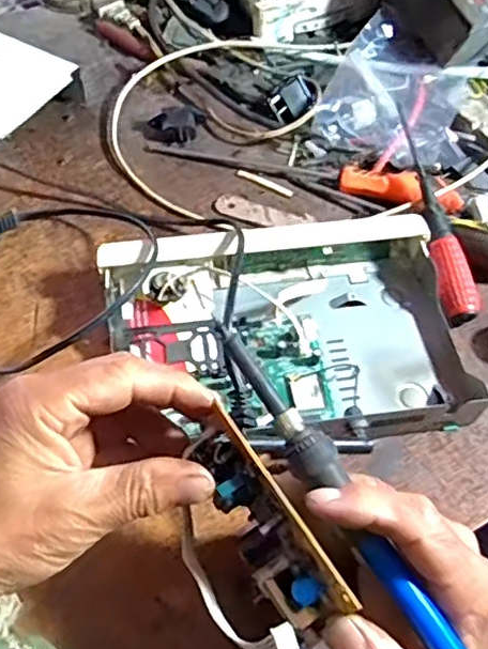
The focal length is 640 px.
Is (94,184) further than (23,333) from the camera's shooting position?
Yes

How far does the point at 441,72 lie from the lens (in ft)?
1.772

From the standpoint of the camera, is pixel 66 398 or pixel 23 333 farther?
pixel 23 333

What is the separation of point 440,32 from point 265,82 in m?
0.150

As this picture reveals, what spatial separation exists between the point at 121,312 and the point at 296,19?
1.136 feet

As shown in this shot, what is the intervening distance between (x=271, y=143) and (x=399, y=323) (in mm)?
196

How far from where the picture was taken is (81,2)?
618mm

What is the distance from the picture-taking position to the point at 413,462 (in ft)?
1.265

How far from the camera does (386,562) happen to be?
0.887ft

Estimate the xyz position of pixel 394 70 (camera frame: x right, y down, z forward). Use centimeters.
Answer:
(12.8, -21.8, 54.7)

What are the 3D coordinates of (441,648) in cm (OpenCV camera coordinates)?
(8.1, 13.2, 26.5)

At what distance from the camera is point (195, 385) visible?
0.952 feet

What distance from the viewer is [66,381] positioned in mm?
273

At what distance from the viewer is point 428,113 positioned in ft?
1.708

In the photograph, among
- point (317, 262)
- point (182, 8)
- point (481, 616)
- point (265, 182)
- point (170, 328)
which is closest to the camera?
point (481, 616)

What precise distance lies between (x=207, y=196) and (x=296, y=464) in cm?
27.2

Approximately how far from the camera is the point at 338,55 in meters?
0.565

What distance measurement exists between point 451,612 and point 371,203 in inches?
11.99

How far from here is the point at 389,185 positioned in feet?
1.577

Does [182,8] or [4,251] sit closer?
[4,251]

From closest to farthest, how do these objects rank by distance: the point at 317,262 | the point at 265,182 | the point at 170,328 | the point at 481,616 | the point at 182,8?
the point at 481,616
the point at 170,328
the point at 317,262
the point at 265,182
the point at 182,8

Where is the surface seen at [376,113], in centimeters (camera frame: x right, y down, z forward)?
(10.6, -17.0, 51.5)

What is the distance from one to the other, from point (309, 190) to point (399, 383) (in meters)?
0.174
